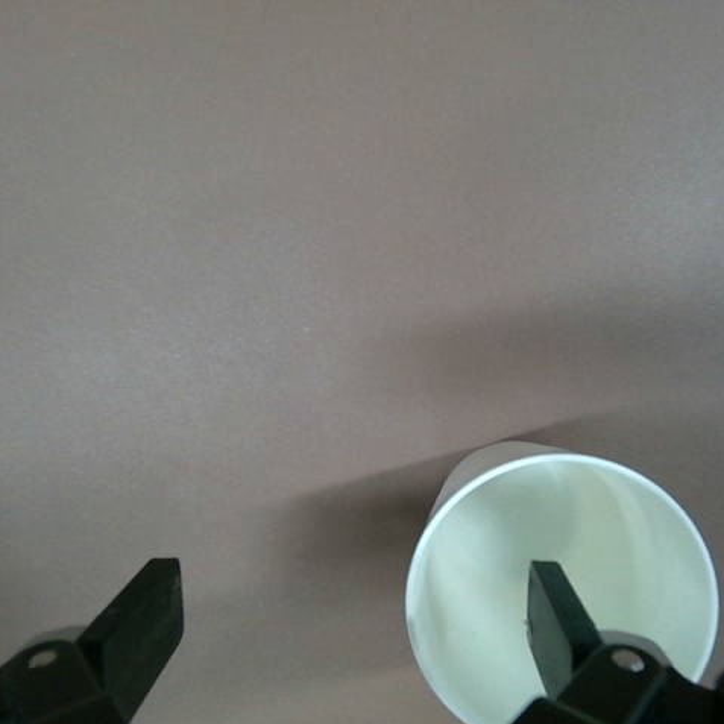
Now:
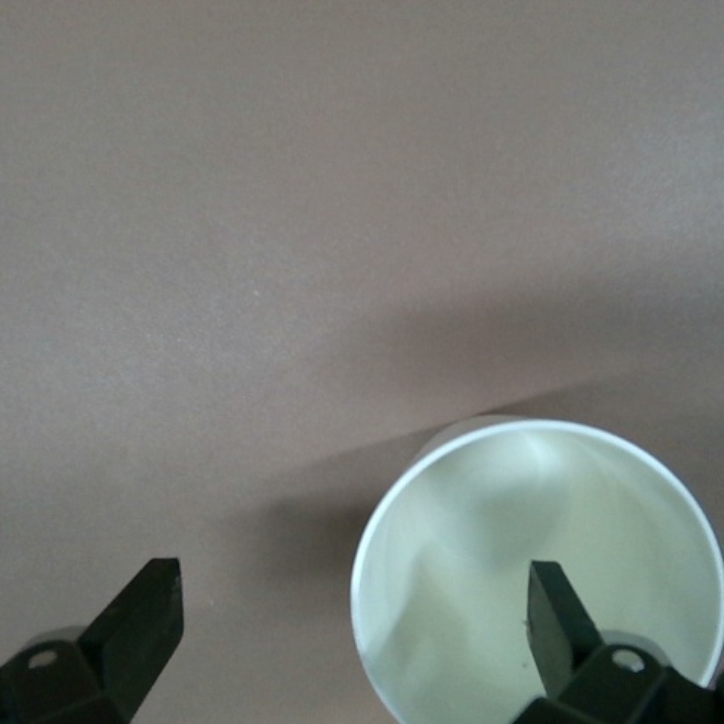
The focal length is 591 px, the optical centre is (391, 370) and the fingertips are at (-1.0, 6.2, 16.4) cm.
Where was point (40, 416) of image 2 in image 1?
[111, 435]
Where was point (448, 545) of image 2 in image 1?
[476, 559]
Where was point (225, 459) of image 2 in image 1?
[276, 476]
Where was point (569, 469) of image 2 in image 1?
[583, 491]
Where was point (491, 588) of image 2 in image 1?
[511, 595]
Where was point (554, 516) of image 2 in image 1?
[568, 533]
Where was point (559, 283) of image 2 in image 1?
[569, 307]
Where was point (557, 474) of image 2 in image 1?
[573, 497]
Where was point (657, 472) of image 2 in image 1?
[661, 498]
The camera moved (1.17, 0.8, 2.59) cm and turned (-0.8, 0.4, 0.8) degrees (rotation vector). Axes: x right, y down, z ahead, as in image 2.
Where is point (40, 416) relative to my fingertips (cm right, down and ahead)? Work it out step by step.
Match in image 1: (111, 435)
Lens distortion: small
With the camera's turn undone = (111, 435) rotated by (0.8, -0.4, -0.8) degrees = (107, 431)
Disparity in x = 107 - 40 = 67 px
Pixels from centre = 107 - 391 = -284 px
Depth = (focal length * move right - pixels from centre * move ahead) / disparity = (591 * 1.17 - (-284) * 2.59) / 67 = (691.47 - (-735.56)) / 67 = 1427.03 / 67 = 21.3 cm
Right of the camera: about -12.8 cm
Down from the camera: about 1.7 cm
Offset = (right, down, depth) - fingertips = (-12.8, 1.7, 21.3) - (-1.0, 6.2, 16.4) = (-11.8, -4.5, 4.9) cm
Would closing now pinch that exact spot? no
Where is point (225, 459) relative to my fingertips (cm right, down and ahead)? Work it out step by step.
Match in image 1: (276, 476)
Lens distortion: small
With the camera's turn undone = (276, 476) rotated by (0.8, -0.4, -0.8) degrees = (273, 469)
Disparity in x = 273 - 225 = 48 px
Pixels from centre = 273 - 391 = -118 px
Depth = (focal length * move right - pixels from centre * move ahead) / disparity = (591 * 1.17 - (-118) * 2.59) / 48 = (691.47 - (-305.62)) / 48 = 997.09 / 48 = 20.8 cm
Right of the camera = (x - centre x) * depth / focal length = (225 - 391) * 20.8 / 591 = -5.8 cm
Down from the camera = (y - centre y) * depth / focal length = (459 - 370) * 20.8 / 591 = 3.1 cm
Offset = (right, down, depth) - fingertips = (-5.8, 3.1, 20.8) - (-1.0, 6.2, 16.4) = (-4.8, -3.1, 4.4) cm
Would closing now pinch that exact spot? no
